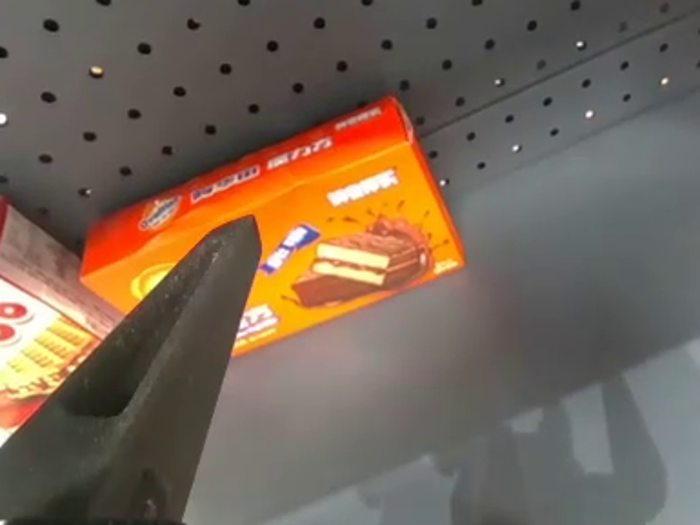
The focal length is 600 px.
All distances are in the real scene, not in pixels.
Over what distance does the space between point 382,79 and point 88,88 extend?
13.1cm

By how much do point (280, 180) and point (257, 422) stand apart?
13.5cm

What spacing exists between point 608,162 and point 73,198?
0.948 feet

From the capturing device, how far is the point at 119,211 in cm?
31.7

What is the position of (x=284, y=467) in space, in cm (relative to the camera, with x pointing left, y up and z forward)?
(3.2, -10.4, 30.8)

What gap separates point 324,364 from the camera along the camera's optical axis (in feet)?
1.10

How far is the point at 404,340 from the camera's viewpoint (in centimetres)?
32.4

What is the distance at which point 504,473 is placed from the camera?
0.854 feet

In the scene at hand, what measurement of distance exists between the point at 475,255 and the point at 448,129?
72 millimetres

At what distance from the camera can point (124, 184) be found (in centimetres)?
31.7

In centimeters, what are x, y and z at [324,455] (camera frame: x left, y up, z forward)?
(1.1, -9.7, 30.3)

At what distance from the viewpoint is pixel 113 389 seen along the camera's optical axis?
0.09 metres

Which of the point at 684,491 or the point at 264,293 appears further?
the point at 264,293

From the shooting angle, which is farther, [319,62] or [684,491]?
[319,62]

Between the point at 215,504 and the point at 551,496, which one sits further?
the point at 215,504

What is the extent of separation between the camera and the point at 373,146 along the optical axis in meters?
0.27

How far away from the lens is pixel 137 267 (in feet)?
0.97
